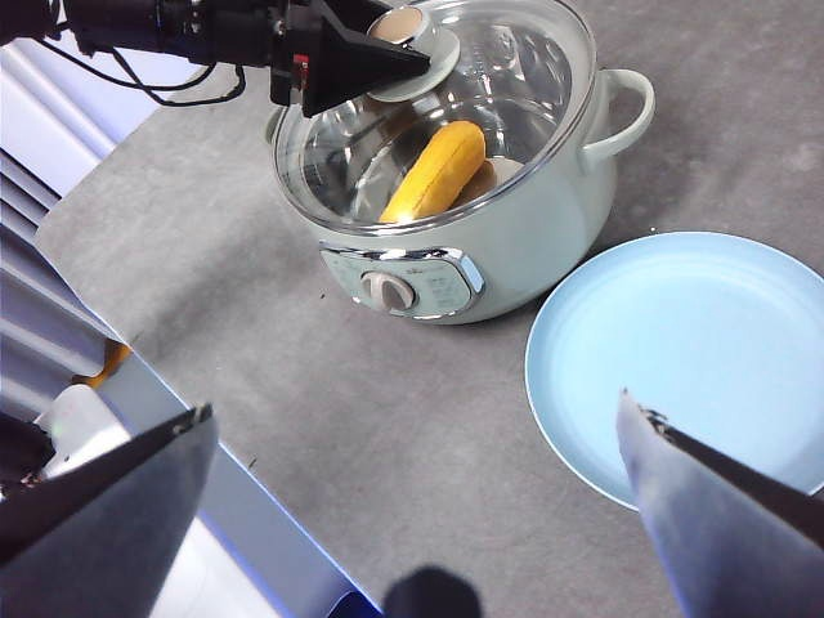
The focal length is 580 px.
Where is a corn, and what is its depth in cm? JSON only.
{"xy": [453, 155], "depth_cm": 45.4}
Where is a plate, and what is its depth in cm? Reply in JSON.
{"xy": [702, 322], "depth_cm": 39.9}
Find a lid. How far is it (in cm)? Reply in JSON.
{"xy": [522, 77], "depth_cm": 46.5}
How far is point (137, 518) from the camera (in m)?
0.098
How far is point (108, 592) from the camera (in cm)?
9.1
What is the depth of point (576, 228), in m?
0.405
